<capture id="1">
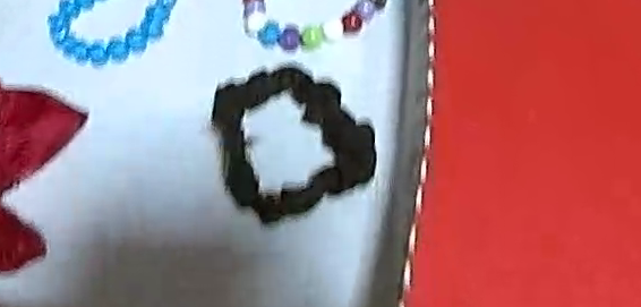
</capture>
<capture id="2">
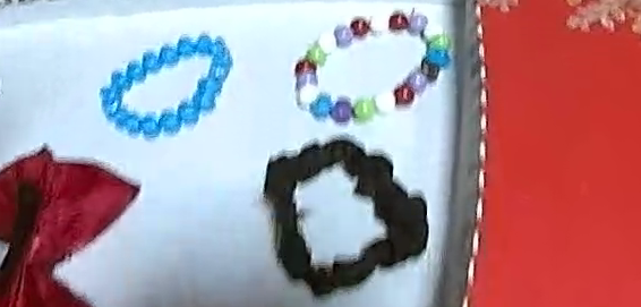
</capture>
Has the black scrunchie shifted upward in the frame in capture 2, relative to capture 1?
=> no
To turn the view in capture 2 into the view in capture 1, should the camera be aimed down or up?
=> down
